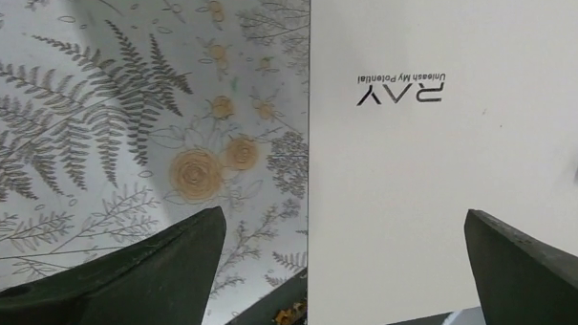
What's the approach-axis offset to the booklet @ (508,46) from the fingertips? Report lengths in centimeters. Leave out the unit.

7.1

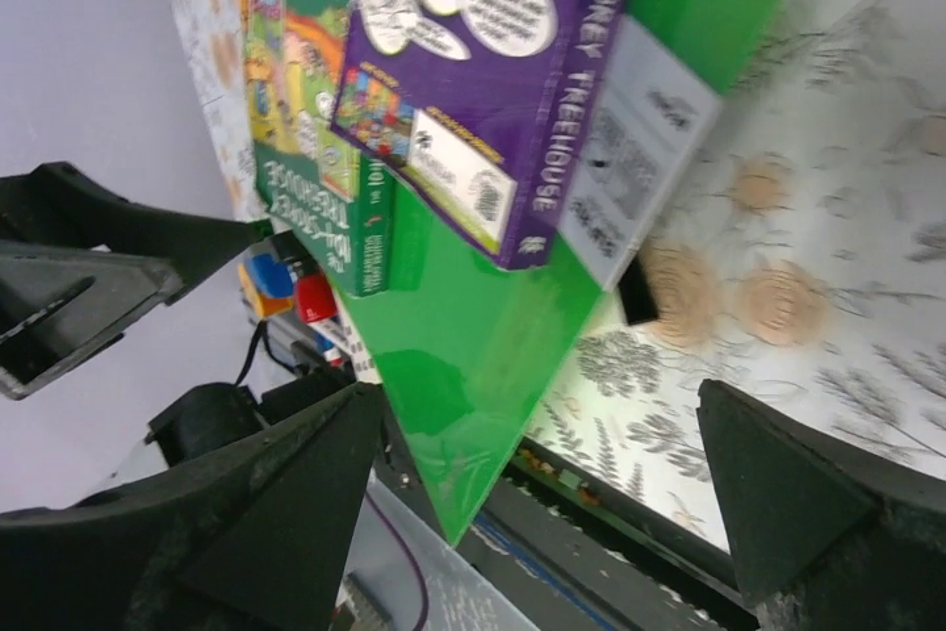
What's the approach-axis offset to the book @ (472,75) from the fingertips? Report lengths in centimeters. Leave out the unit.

10.9

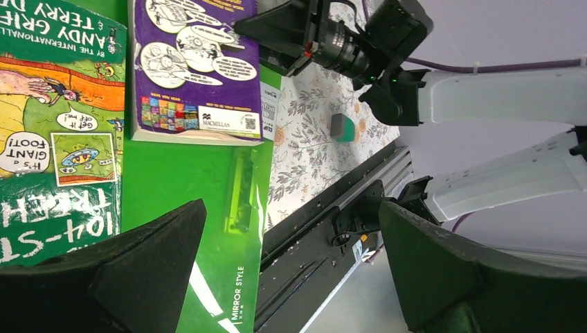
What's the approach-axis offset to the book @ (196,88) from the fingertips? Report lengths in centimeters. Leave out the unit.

16.5

